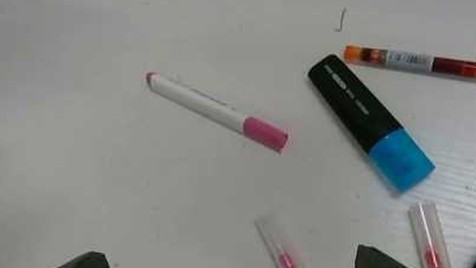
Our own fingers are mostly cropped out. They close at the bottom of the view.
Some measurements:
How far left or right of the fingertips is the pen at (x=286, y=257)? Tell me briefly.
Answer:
It's 3.0 cm to the right.
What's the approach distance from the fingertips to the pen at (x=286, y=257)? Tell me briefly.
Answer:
The pen at (x=286, y=257): 7.9 cm.
